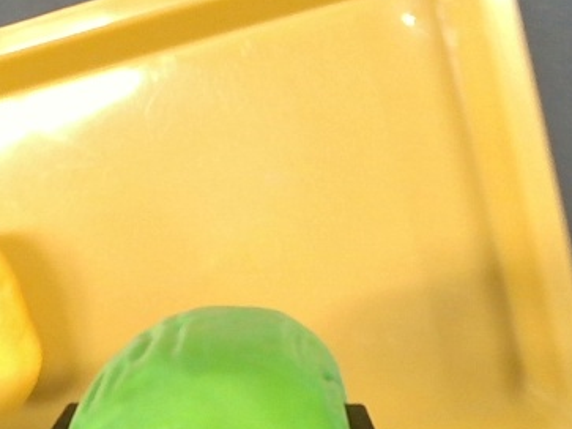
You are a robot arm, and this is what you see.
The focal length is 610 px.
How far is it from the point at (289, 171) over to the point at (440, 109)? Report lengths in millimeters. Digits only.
78

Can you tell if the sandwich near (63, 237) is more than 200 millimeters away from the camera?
no sandwich visible

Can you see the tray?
yep

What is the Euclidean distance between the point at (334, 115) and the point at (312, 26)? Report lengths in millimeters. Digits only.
44

